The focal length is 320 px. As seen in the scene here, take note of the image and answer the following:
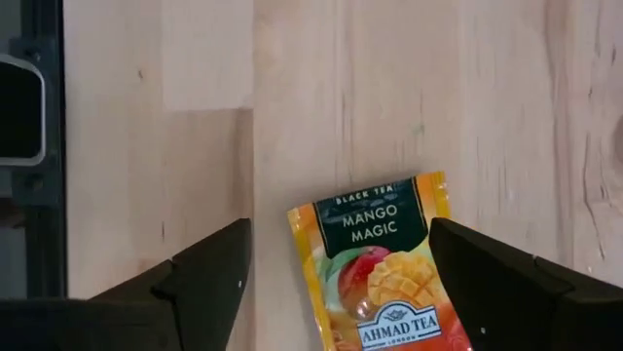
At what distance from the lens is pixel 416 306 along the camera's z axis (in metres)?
0.13

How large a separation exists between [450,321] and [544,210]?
6.1 centimetres

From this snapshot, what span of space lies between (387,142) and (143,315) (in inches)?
4.43

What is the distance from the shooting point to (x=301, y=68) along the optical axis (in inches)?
5.64

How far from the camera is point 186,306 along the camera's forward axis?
0.204ft

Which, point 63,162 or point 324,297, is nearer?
point 324,297

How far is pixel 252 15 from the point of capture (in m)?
0.14

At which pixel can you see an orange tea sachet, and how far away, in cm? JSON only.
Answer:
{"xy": [384, 278], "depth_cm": 13.2}

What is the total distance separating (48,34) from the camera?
156 millimetres

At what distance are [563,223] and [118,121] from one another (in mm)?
209

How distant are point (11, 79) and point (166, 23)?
7.0 cm

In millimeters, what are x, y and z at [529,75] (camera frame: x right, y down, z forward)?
(88, -42, 131)

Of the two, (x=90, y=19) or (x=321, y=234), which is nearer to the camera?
(x=321, y=234)

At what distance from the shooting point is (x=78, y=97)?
0.16m

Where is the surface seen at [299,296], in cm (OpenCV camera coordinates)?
(-0.9, 5.6, 14.6)

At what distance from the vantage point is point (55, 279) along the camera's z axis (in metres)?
0.16

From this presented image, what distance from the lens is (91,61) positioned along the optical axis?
157 millimetres

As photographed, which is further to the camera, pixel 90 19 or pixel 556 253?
pixel 90 19
